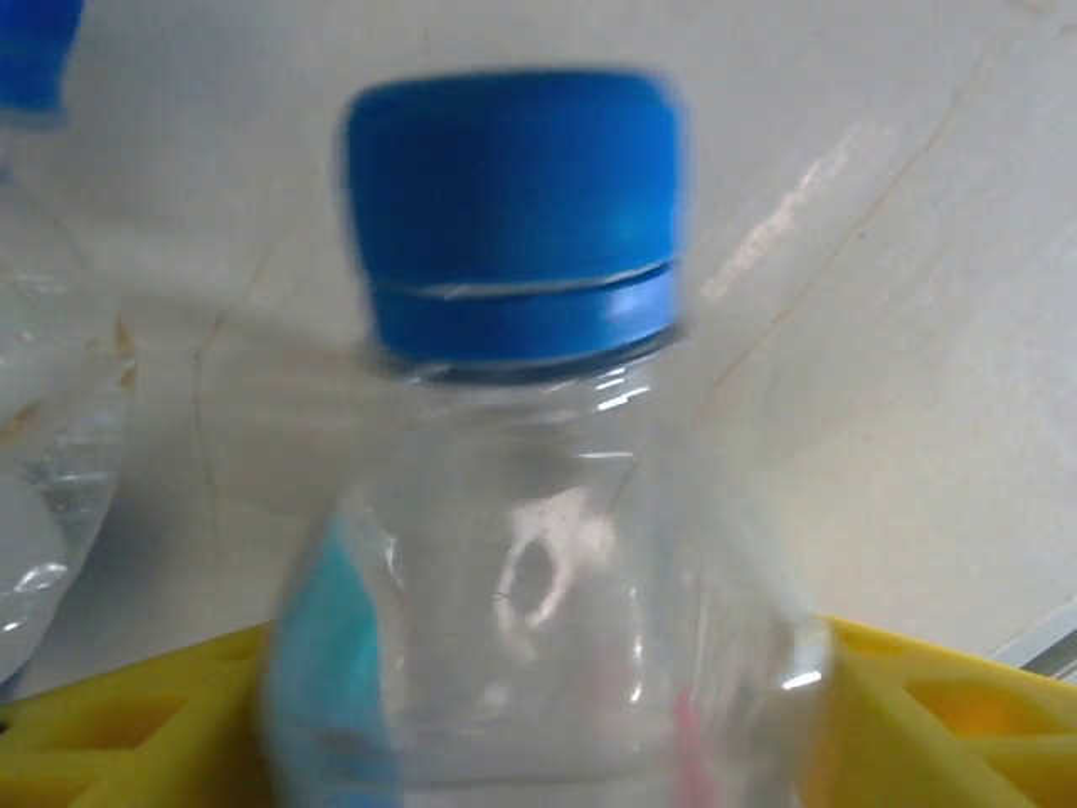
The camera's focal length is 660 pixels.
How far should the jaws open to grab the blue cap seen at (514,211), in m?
0.04 m
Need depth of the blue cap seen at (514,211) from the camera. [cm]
8 cm
